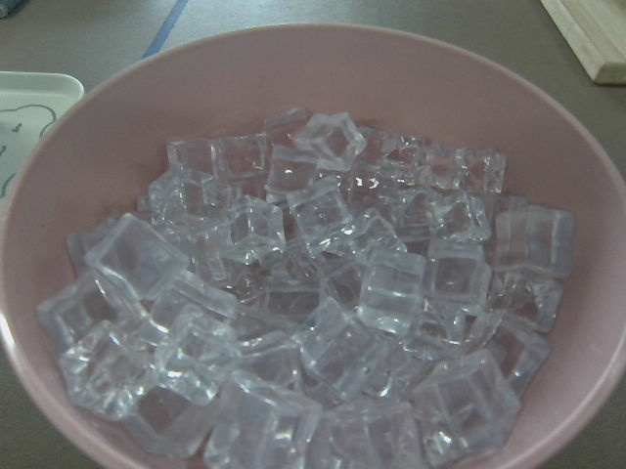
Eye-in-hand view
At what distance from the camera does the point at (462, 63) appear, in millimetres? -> 209
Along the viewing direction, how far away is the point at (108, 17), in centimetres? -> 41.9
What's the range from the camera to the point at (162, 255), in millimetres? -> 172
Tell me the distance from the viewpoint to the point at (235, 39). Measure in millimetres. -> 208
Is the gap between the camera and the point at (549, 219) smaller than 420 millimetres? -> yes
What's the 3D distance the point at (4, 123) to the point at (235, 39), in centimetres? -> 21.5
